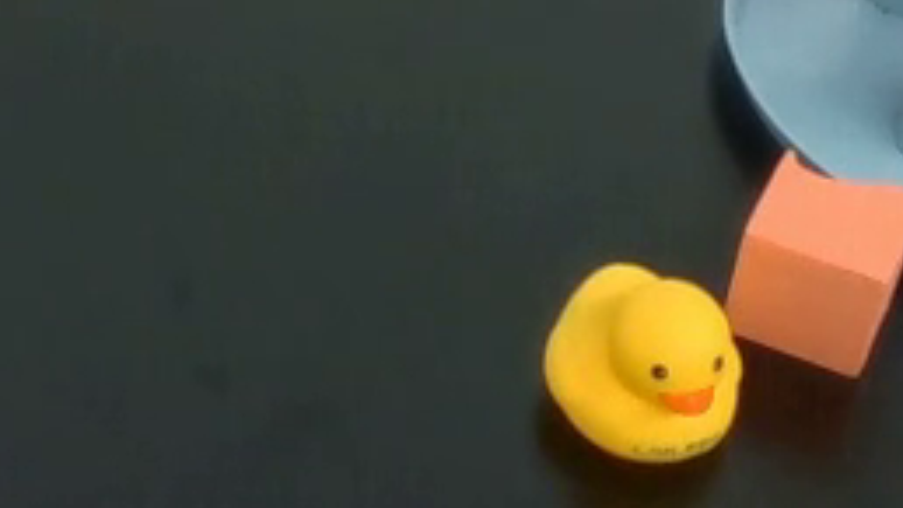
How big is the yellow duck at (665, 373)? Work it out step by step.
True size ~ 4.7 cm
Endpoints: (549, 335), (735, 397)
Size in the image = sqrt((735 - 549)**2 + (397 - 335)**2) = 196 px
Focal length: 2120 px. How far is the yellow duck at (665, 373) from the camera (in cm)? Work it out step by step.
Depth = focal length * true size / size in the image = 2120 * 4.7 / 196 = 50.8 cm
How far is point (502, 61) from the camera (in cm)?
64.8
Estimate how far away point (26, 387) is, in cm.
52.7
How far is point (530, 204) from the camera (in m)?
0.60
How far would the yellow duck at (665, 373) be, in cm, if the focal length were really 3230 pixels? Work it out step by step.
Depth = focal length * true size / size in the image = 3230 * 4.7 / 196 = 77.5 cm
